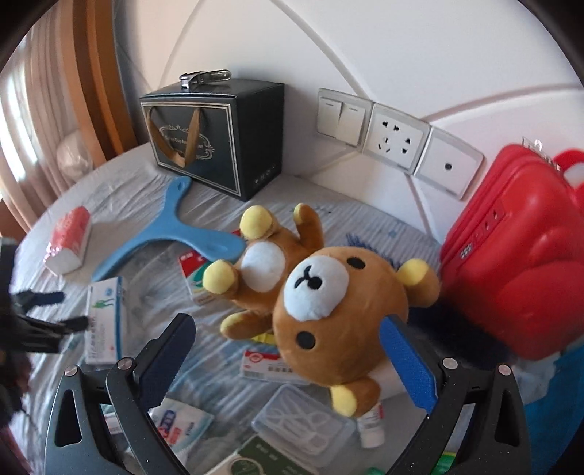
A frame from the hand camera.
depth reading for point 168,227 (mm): 297
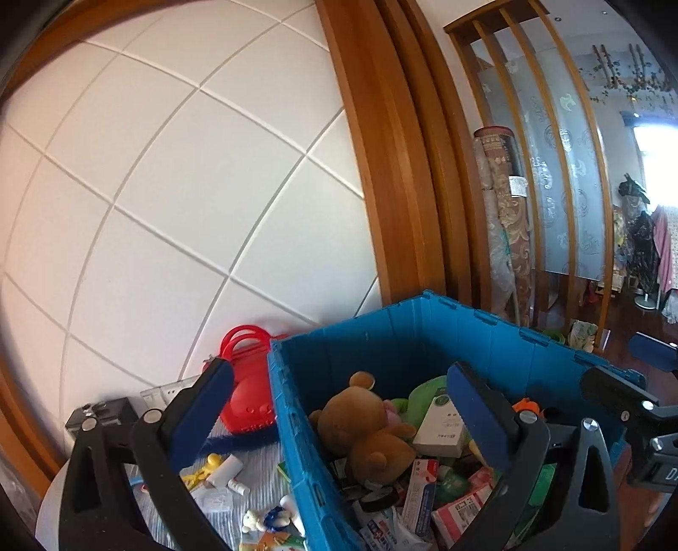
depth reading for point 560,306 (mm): 1070
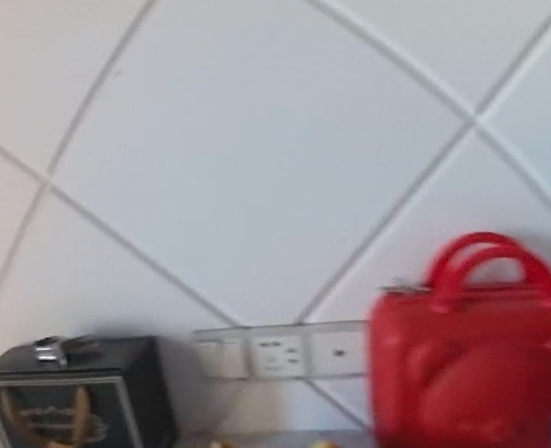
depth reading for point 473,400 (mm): 475
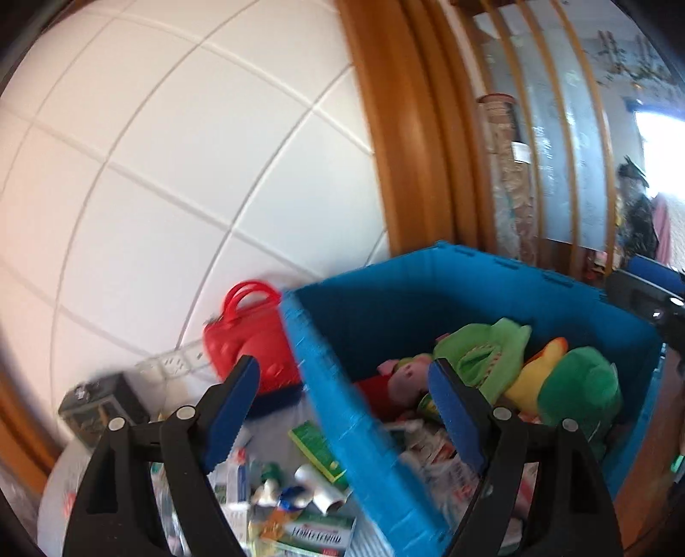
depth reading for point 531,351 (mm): 386
